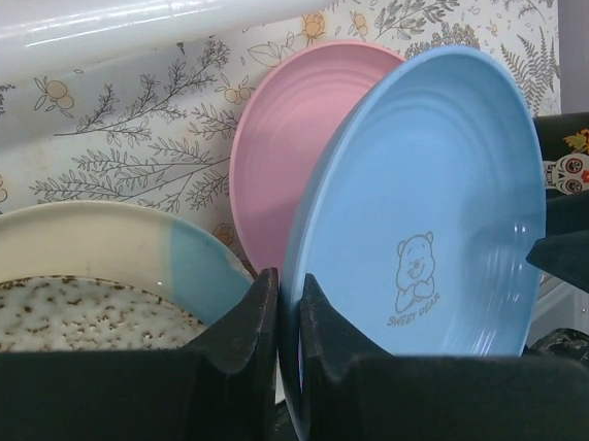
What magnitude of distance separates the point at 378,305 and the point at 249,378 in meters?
0.130

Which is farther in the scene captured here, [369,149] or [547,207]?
[547,207]

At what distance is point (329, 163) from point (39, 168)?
18.7cm

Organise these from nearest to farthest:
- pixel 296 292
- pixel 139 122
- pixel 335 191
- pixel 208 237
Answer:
pixel 296 292 → pixel 335 191 → pixel 208 237 → pixel 139 122

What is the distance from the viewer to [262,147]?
0.283 meters

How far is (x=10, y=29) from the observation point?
0.114 metres

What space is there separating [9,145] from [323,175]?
0.192m

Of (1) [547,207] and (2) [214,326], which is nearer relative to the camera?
(2) [214,326]

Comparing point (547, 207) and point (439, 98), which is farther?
point (547, 207)

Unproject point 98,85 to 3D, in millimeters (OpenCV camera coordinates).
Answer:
(-115, -79, 237)

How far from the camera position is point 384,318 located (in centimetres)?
18.5

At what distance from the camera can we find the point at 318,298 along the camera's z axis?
11.4 centimetres

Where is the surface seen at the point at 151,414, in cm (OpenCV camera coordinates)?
(-1.1, 1.5, 3.1)

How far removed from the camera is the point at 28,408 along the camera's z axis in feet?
0.100

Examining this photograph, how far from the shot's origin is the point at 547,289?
0.532 m

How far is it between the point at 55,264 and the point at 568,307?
643 mm

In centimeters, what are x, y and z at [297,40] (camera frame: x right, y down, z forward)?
(0.2, -13.2, 29.9)

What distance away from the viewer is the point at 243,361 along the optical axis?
0.229 feet

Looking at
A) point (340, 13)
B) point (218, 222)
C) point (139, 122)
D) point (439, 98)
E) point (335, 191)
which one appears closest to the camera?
point (335, 191)

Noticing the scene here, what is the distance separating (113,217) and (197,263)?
0.052 meters

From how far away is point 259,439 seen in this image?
7.8 cm

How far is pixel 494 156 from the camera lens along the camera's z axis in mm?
218

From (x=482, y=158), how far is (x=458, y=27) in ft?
0.759
